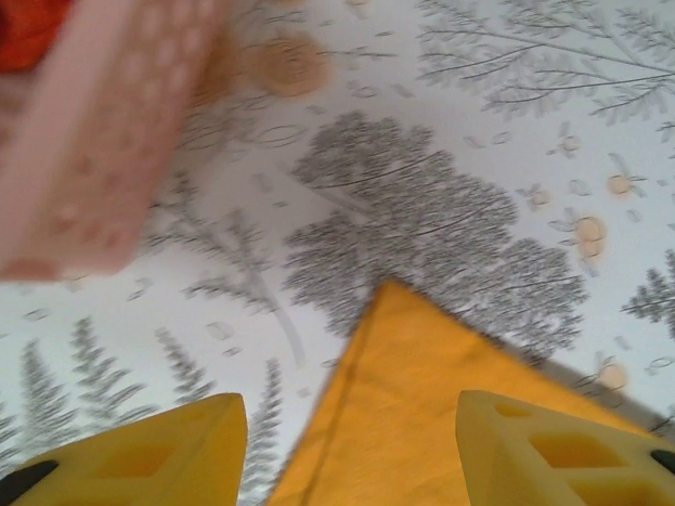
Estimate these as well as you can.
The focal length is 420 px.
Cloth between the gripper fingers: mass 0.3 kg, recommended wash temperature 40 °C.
Depth reading at the spot at (390, 108), in centimetres? Answer in JSON.
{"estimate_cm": 17.5}

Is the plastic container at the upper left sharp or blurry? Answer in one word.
Blurry

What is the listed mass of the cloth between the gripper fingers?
0.3 kg

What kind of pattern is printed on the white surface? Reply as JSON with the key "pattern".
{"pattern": "leaves and branches"}

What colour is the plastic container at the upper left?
The container is light pink.

